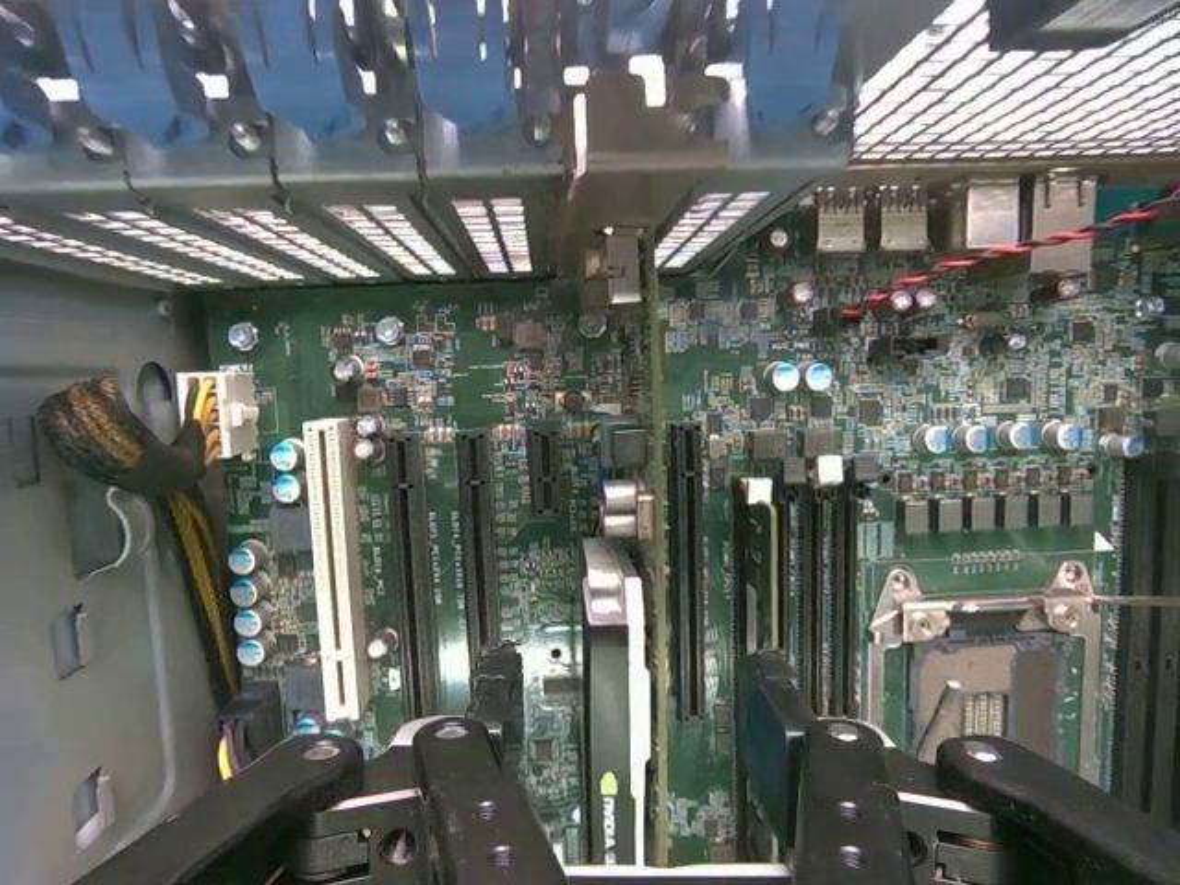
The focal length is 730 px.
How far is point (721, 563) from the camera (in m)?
0.220
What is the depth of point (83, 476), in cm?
16.0
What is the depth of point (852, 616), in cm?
22.2
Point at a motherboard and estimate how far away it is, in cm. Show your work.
Position in the image: (878, 461)
Edge pixels: (234, 585), (1119, 502)
Span in pixels = √((1119 − 234)² + (585 − 502)²) = 889 px
Physical span ≈ 27.0 cm
Distance = focal length × physical span ÷ span in pixels = 730 × 27.0 ÷ 889 = 22.2 cm
